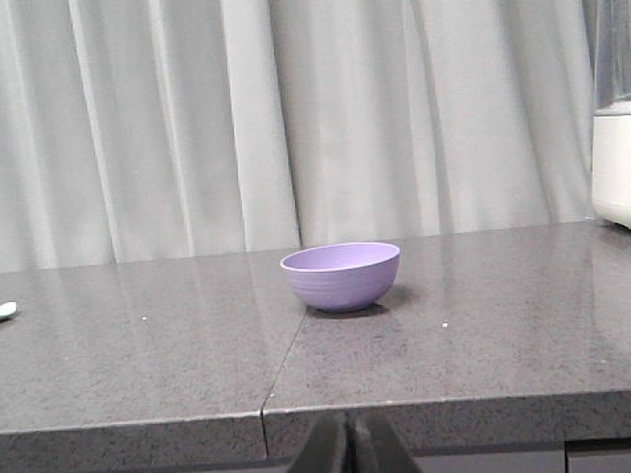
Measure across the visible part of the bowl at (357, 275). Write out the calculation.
True span ~ 11.4 cm
Edges: (289, 283), (396, 272)
Span in pixels = sqrt((396 - 289)**2 + (283 - 272)**2) = 108 px
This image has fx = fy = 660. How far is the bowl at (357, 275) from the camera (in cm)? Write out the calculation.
Depth = focal length * true span / span in pixels = 660 * 11.4 / 108 = 69.7 cm
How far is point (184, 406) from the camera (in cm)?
52.1
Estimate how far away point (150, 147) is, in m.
1.102
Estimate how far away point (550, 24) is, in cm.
101.2
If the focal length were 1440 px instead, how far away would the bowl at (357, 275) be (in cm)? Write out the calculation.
Depth = focal length * true span / span in pixels = 1440 * 11.4 / 108 = 152.0 cm
